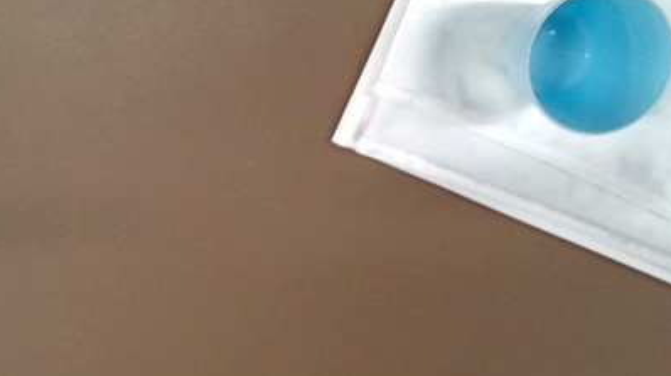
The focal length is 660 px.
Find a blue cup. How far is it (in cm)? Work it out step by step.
Pixel: (594, 53)
Edges: (539, 105), (656, 5)
Span in the image = √((656 - 539)² + (105 - 5)²) = 154 px
Physical span ≈ 8.9 cm
Depth = focal length × physical span / span in the image = 660 × 8.9 / 154 = 38.1 cm
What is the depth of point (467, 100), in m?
0.42
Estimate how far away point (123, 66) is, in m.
0.42
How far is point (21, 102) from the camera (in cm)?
42.6
